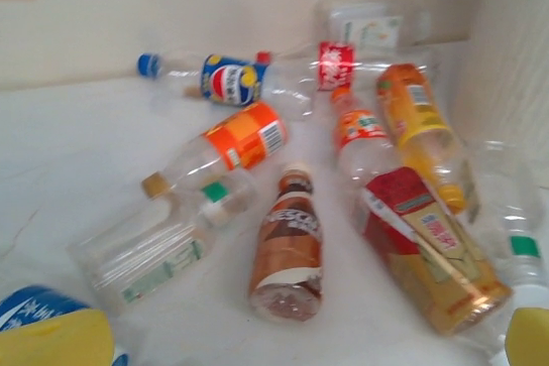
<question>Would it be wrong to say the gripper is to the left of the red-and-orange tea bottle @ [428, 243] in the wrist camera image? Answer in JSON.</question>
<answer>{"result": "no"}</answer>
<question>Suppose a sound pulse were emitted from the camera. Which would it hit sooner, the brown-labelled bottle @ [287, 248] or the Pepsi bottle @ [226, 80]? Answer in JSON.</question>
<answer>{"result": "the brown-labelled bottle"}</answer>
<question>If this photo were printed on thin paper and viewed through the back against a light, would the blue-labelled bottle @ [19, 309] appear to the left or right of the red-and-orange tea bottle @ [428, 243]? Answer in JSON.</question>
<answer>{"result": "right"}</answer>
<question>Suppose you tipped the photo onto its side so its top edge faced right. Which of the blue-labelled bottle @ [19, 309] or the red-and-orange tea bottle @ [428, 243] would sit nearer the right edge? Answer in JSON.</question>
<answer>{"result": "the red-and-orange tea bottle"}</answer>
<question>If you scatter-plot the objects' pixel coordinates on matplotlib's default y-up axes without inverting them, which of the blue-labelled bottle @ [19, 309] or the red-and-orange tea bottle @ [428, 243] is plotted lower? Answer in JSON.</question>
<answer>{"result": "the red-and-orange tea bottle"}</answer>
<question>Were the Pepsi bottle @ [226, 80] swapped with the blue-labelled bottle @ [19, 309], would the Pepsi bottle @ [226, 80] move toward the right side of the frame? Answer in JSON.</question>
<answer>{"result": "no"}</answer>
